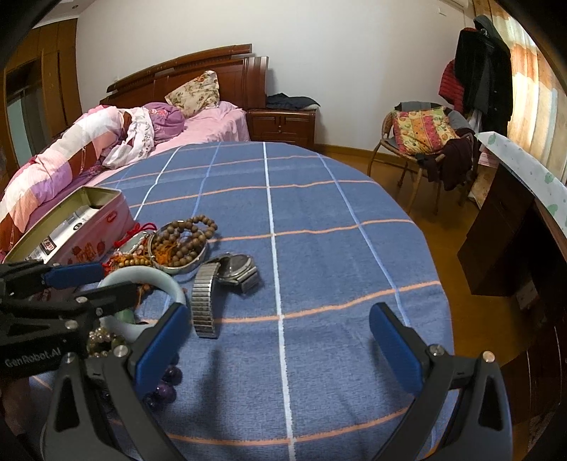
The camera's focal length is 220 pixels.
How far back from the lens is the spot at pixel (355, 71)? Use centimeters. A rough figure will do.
It's about 136cm away.
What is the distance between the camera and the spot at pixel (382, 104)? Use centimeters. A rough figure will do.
Roughly 151cm.
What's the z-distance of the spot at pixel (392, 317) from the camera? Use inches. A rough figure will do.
4in from the camera.
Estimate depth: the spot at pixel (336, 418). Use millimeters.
90mm or so.
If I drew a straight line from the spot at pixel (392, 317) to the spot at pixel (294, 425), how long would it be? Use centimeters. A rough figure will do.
approx 8cm
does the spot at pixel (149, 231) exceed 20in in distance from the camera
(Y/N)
N.
